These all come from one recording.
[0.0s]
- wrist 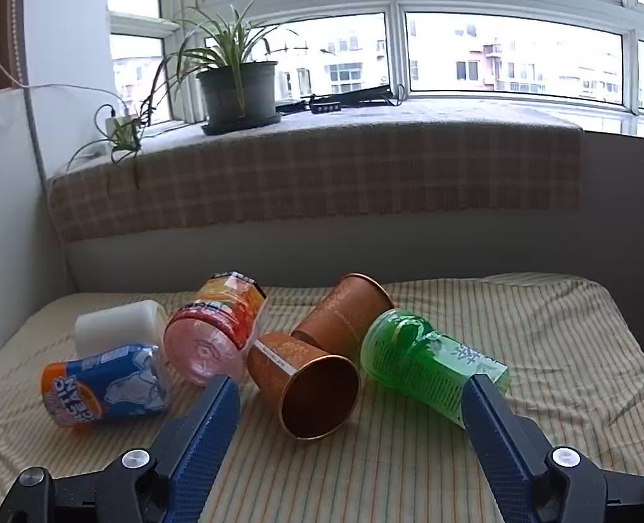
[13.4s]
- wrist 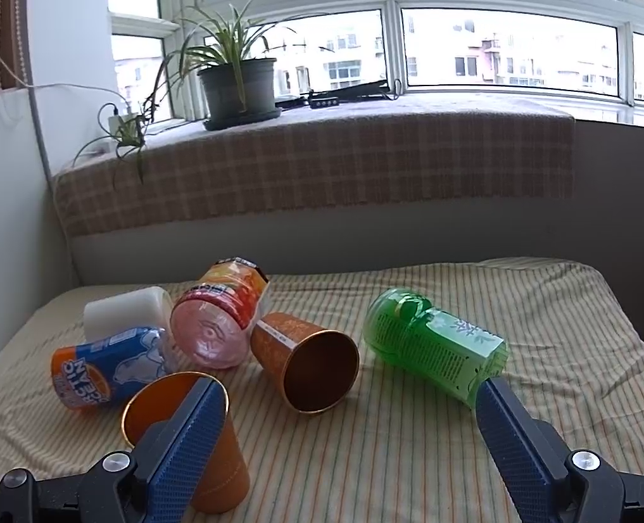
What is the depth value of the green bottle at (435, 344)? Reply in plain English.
I'd estimate 28.4 cm.
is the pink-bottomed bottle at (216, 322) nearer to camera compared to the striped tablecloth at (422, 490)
Nope.
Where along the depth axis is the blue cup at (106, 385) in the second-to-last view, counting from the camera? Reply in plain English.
Roughly 28.9 cm.
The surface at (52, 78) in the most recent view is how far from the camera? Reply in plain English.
Estimated at 59.2 cm.
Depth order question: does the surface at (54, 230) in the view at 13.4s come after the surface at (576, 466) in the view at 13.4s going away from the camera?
Yep.
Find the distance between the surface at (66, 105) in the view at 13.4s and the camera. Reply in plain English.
The surface at (66, 105) in the view at 13.4s sits about 64.7 cm away.
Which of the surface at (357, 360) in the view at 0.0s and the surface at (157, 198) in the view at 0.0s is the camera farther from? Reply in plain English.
The surface at (157, 198) in the view at 0.0s, by depth.
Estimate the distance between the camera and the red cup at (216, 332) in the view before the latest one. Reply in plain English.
Approximately 31.9 cm.
